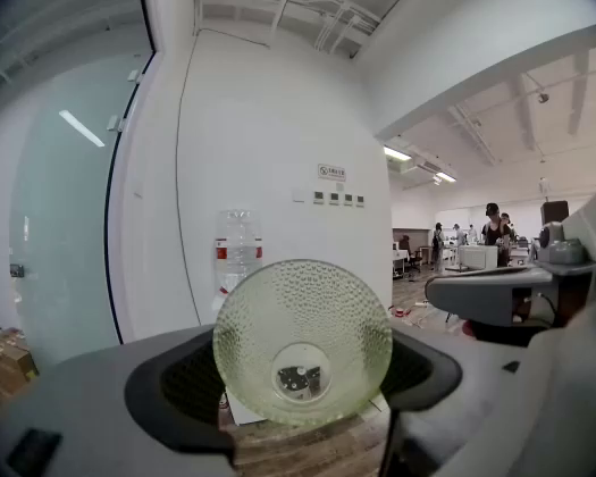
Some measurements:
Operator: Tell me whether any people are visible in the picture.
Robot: Yes, there are people in the background on the right.
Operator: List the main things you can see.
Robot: Textured clear cup, gripper, plastic bottles, white wall, wall switches, glass panel, people, ceiling lights.
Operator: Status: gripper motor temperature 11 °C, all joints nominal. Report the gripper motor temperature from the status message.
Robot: The gripper motor temperature is 11 °C.
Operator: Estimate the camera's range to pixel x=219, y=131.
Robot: 102.4 centimeters
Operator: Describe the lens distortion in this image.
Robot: Strong wide-angle, fisheye-like distortion.
